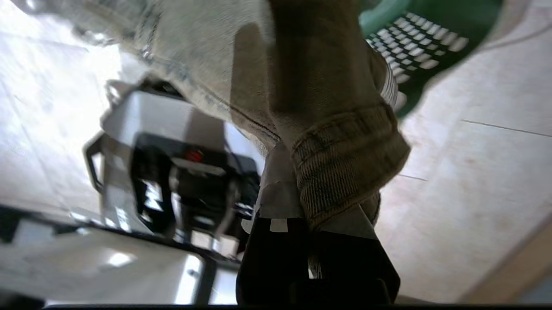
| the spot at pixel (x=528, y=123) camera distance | 65.7 cm |
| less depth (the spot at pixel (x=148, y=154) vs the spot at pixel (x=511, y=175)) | the spot at pixel (x=148, y=154) |
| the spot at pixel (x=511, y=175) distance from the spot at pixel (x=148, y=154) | 93.7 cm |
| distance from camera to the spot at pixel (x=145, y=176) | 63.0 cm |
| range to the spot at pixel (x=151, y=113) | 53.4 cm |
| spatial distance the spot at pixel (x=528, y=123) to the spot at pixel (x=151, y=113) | 86.5 cm |
